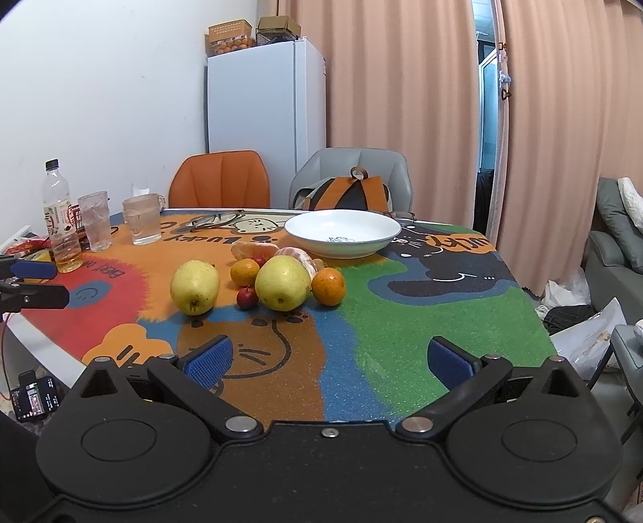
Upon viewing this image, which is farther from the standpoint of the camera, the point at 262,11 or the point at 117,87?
the point at 262,11

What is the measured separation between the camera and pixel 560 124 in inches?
48.21

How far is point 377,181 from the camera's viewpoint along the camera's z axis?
976mm

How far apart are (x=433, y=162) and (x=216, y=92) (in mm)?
1235

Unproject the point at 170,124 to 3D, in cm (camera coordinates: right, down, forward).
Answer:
(-71.0, -63.6, 110.9)

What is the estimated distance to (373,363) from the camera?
0.257 m

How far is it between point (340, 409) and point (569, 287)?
204.9 centimetres

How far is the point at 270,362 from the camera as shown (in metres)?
0.257

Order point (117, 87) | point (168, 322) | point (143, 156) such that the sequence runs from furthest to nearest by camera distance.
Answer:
point (143, 156) > point (117, 87) > point (168, 322)

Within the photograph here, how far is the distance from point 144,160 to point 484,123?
5.885 ft

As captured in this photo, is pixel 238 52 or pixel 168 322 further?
pixel 238 52

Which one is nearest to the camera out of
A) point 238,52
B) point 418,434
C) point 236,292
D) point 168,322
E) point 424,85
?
point 418,434

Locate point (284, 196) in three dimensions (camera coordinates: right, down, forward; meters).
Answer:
(-0.206, -0.322, 1.371)

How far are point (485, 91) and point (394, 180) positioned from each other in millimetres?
1117

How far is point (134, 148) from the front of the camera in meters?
0.947

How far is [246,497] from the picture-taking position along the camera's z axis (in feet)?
0.121

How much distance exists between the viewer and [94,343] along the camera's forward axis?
25.5 centimetres

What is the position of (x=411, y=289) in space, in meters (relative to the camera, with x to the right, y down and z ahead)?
(0.108, 0.030, 0.384)

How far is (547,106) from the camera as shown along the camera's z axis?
120.9cm

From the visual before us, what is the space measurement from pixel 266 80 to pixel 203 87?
0.368m

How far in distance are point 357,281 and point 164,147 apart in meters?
1.173

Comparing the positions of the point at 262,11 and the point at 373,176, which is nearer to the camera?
the point at 373,176

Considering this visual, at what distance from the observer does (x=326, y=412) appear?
0.678 feet
